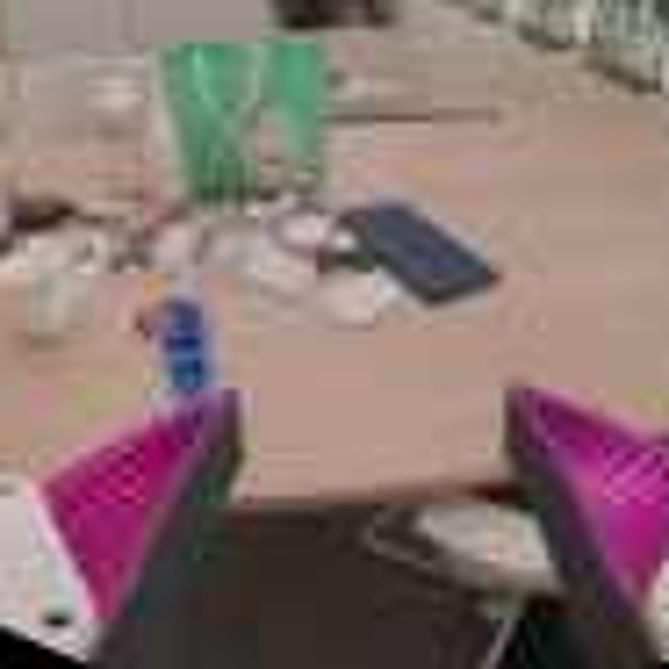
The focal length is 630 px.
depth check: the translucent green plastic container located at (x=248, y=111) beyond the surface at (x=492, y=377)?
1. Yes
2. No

1.

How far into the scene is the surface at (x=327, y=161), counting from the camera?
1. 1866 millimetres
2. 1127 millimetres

2.

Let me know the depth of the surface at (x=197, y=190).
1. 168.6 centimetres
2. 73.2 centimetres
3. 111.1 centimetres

3.

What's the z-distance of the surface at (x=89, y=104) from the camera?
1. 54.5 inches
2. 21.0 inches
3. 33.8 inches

1.

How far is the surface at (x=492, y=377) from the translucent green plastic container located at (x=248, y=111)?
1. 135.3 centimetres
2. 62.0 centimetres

2.

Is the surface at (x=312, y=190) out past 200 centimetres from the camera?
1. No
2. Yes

1.

